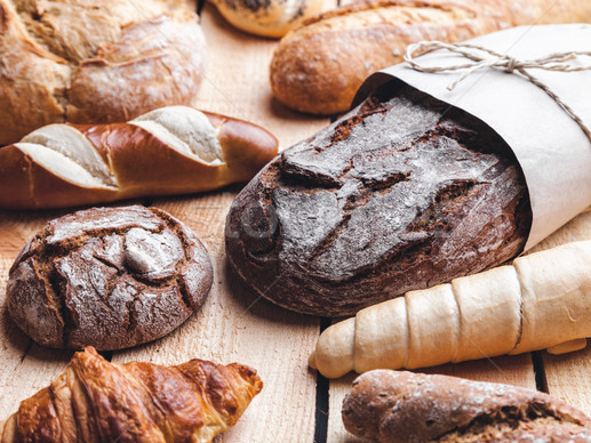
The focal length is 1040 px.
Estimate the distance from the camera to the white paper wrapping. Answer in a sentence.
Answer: The distance from the camera to the white paper wrapping comes out to 597 mm.
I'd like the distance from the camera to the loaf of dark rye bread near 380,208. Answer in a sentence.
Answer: The estimated depth of the loaf of dark rye bread near 380,208 from the camera is 562 mm.
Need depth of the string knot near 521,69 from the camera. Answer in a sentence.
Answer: From where the picture was taken, the string knot near 521,69 is about 619 mm away.
